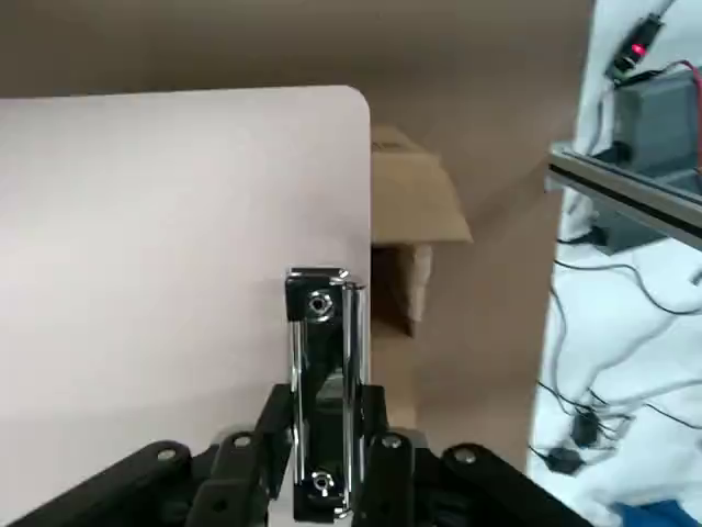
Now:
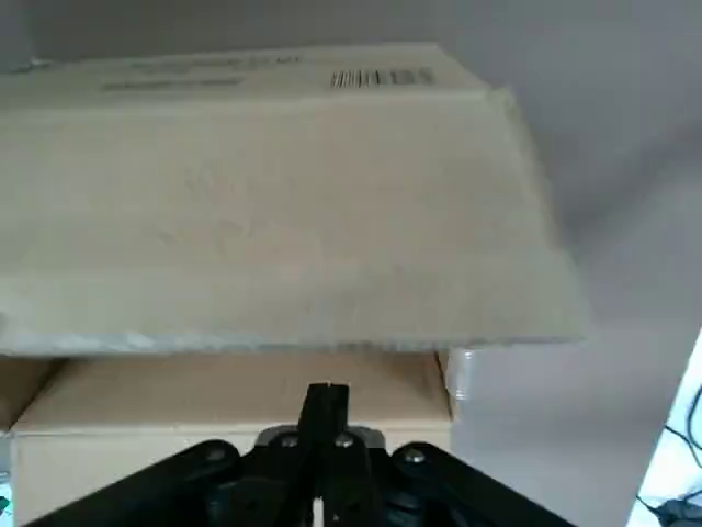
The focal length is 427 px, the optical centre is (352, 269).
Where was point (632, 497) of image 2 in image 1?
[526, 447]
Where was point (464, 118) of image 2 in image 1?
[399, 170]
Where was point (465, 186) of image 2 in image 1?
[402, 195]
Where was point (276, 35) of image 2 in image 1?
hidden
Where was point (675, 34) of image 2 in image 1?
[502, 129]
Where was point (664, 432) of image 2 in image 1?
[539, 388]
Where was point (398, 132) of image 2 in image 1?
[373, 175]
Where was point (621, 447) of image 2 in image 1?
[513, 403]
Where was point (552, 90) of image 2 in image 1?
[442, 156]
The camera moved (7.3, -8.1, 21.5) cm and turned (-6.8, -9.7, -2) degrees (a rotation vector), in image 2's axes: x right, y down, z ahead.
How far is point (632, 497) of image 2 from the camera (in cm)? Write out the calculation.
Match in image 1: (526, 447)
Lens distortion: small
Without the rotation = (526, 447) rotated by (6.8, 9.7, 2) degrees = (601, 410)
Parallax in y = 410 − 497 = -87 px
Pixels from centre = 410 − 269 = 141 px
Depth = (focal length × move down − pixels from centre × move ahead) ÷ parallax = (427 × (-8.1) − 141 × 21.5) ÷ (-87) = (-3458.7 − 3031.5) ÷ (-87) = -6490.2 ÷ (-87) = 74.6 cm
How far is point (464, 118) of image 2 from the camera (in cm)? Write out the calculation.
Match in image 1: (399, 170)
Lens distortion: small
Without the rotation = (399, 170) rotated by (6.8, 9.7, 2) degrees = (482, 113)
Parallax in x = 482 − 464 = 18 px
Pixels from centre = 482 − 352 = 130 px
Depth = (focal length × move right − pixels from centre × move ahead) ÷ parallax = (427 × 7.3 − 130 × 21.5) ÷ 18 = (3117.1 − 2795) ÷ 18 = 322.1 ÷ 18 = 17.9 cm
